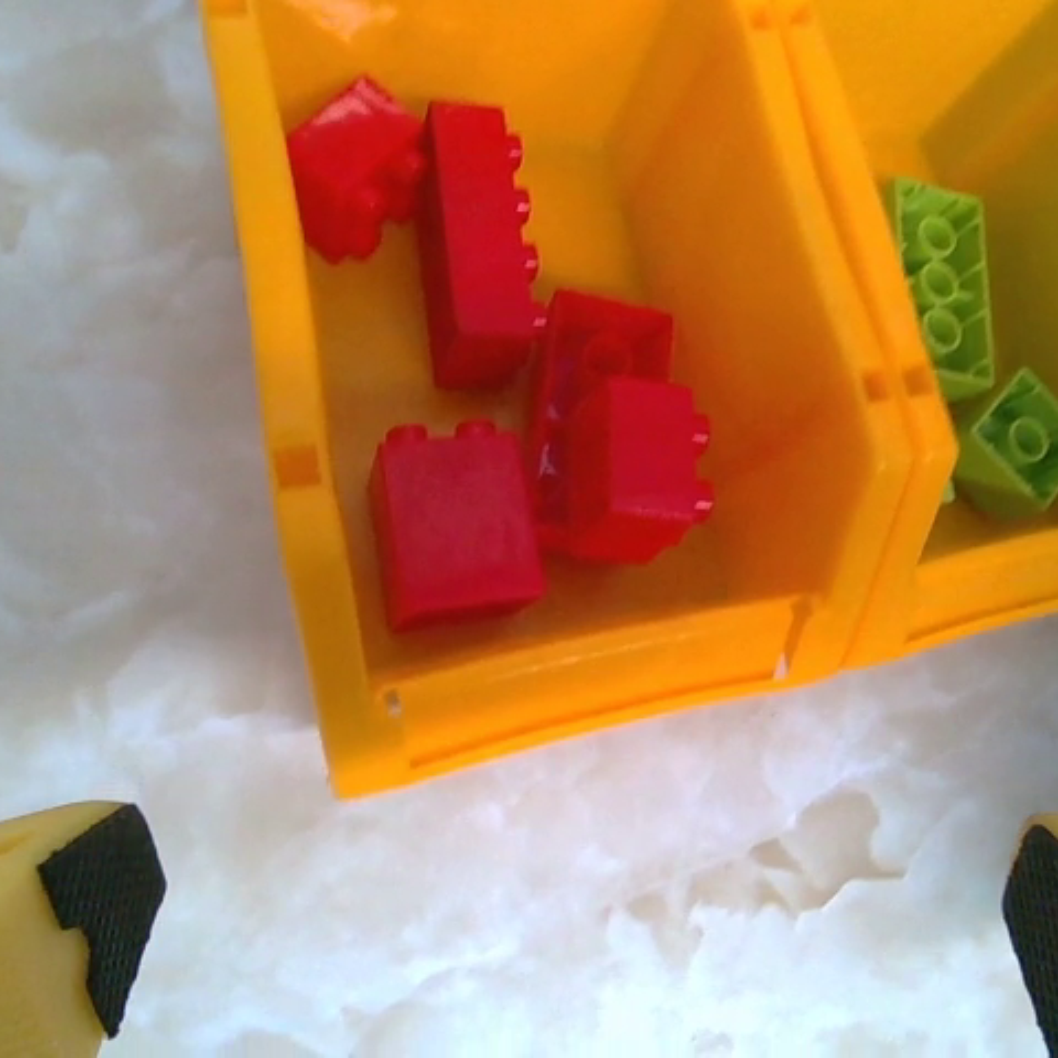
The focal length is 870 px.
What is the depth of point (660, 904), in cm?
21.7
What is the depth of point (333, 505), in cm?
14.1
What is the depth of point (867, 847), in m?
0.236
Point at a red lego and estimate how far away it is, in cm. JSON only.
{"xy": [353, 155], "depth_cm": 20.7}
